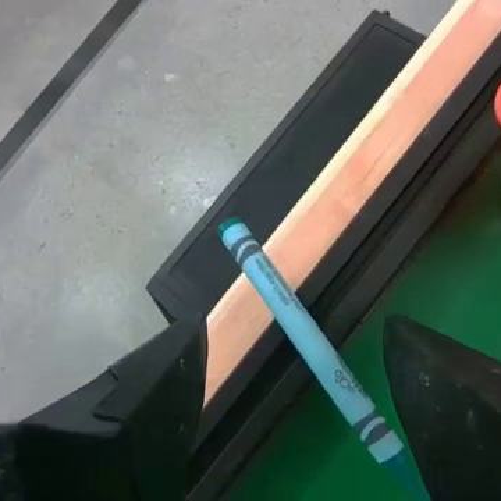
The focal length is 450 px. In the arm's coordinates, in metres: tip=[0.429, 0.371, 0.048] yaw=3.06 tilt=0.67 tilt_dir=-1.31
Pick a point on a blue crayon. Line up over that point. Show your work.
Blue crayon: pixel (352, 401)
Going straight down, the gripper lands at: (309, 340)
Offset right in the image ≈ 0.011 m
Offset up in the image ≈ -0.017 m
Image right, in the arm's axes = (cos(yaw), sin(yaw)) = (cos(3.06), sin(3.06)) = (-0.997, 0.082)
Image up, in the arm's axes = (-sin(yaw), cos(yaw)) = (-0.082, -0.997)
Move = offset right × image right + offset up × image up = 0.011 × (-0.997, 0.082) + (-0.017) × (-0.082, -0.997) = (-0.010, 0.018) m
Target = tip + move = (0.429, 0.371) + (-0.010, 0.018) = (0.419, 0.389) m
Length of the move = √((-0.010)² + 0.018²) = 0.021 m
Already lined up (within 0.02 m)? 0.021 ≥ 0.02, so no
